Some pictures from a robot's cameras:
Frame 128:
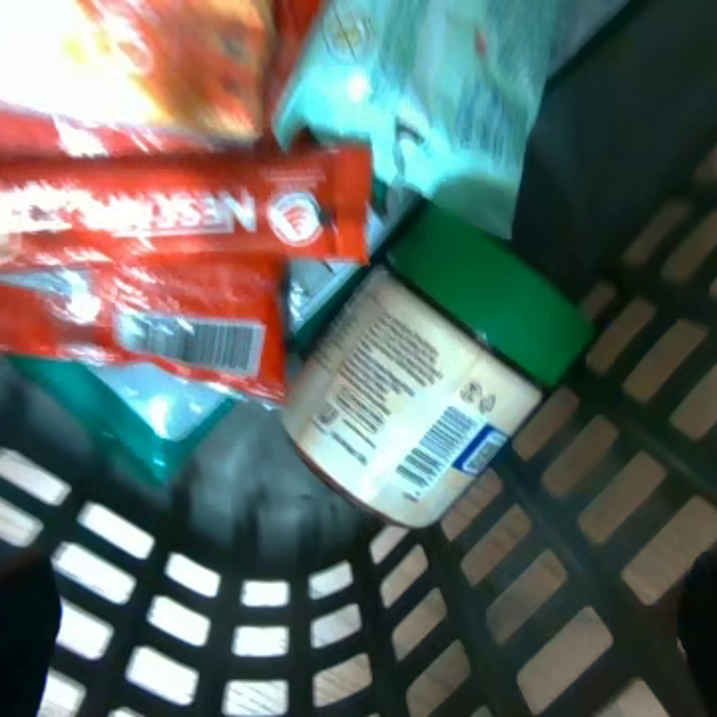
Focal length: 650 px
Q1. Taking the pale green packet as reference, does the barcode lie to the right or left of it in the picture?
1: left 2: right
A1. 1

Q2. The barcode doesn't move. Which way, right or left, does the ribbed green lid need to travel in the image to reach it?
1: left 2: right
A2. 1

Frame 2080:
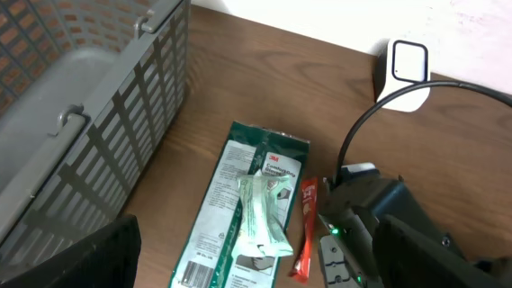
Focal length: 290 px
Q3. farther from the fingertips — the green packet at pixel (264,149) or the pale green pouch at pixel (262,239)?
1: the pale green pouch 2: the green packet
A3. 2

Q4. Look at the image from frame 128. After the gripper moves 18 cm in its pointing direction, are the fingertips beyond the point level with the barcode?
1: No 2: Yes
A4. 2

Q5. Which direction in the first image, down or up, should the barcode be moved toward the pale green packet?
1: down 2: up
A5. 2

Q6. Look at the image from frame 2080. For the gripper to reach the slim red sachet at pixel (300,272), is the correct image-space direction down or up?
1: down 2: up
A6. 1

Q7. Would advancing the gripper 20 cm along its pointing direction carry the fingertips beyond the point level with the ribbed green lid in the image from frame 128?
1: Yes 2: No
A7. 1

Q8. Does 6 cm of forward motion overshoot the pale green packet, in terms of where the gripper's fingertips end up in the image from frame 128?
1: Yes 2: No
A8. 2

